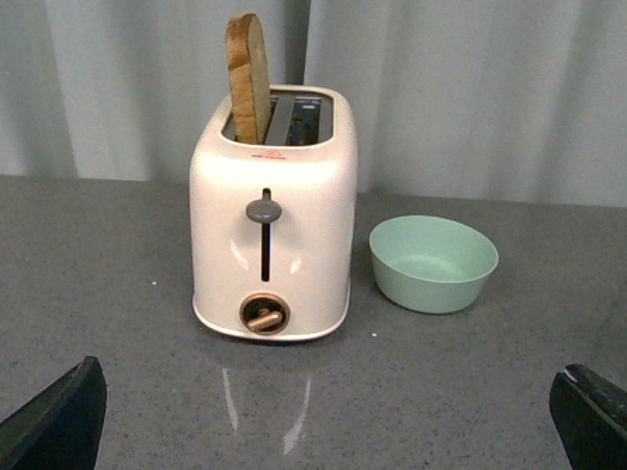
Please determine how far apart pixel column 183, row 80 and pixel column 204, row 414 are. In inches, please. No need to be exact.
17 inches

Please determine how far apart pixel column 592, row 397 and pixel column 540, row 34 are. In inches, please. No need to be exact.
25 inches

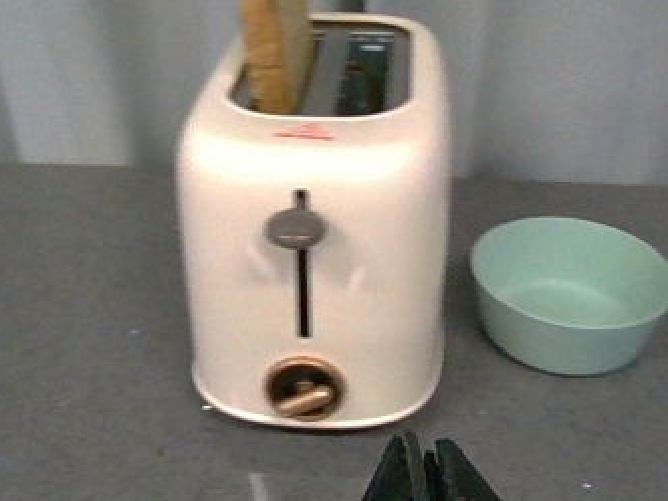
Please determine how far apart pixel column 27, row 354 and pixel column 170, row 382 are. In inches, please. No need to be exact.
4 inches

Please determine how far apart pixel column 505, row 261 and pixel column 463, row 37 are. In inches, please. No need to be exact.
8 inches

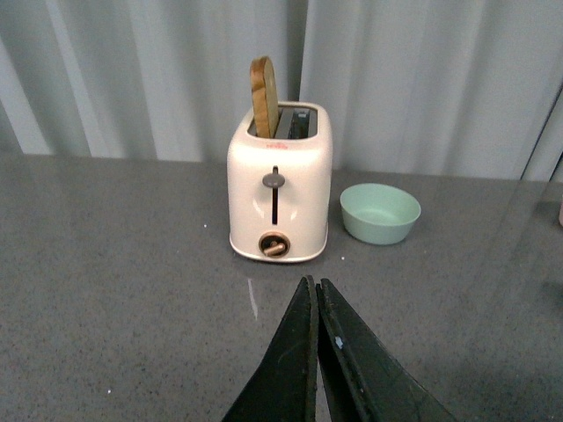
Please determine how far apart pixel column 498, row 356 and pixel column 179, row 299 are. In inches, please. No need to be exact.
14 inches

Please determine how far apart pixel column 558, row 113 and pixel column 472, row 122 are. In inches, please. No need to be exact.
6 inches

